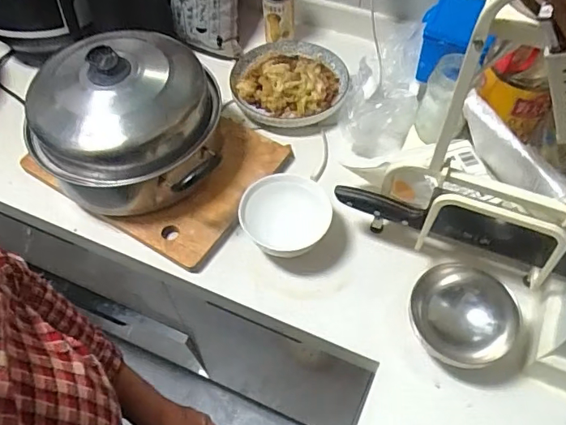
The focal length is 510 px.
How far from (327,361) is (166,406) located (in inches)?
29.90

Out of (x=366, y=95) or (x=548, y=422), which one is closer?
(x=548, y=422)

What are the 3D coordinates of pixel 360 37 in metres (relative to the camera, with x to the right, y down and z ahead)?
(0.150, -0.339, 0.991)

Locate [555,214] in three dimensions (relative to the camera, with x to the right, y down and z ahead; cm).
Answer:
(29.5, 0.2, 55.5)

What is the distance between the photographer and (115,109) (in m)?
0.646

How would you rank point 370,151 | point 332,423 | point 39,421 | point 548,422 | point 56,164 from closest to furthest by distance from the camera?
point 39,421
point 548,422
point 56,164
point 370,151
point 332,423

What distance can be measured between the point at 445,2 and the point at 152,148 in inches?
18.80

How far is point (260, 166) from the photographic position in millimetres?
782

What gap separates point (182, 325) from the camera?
103.0cm

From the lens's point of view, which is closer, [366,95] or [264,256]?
[264,256]

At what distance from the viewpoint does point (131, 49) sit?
2.327ft

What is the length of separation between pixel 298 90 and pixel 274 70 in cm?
7.0

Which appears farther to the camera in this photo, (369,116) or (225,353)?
(225,353)

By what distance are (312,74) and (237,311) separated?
42.7 centimetres

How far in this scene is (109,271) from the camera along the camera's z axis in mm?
1041

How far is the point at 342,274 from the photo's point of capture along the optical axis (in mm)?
692

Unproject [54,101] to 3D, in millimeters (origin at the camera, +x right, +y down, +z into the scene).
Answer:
(-292, -142, 654)

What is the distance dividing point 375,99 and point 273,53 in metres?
0.206

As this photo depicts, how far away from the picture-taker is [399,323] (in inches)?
25.27

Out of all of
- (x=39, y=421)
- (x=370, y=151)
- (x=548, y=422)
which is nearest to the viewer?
(x=39, y=421)

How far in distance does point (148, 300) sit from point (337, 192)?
54.5cm

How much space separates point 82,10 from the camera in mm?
867

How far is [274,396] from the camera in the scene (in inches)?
50.76
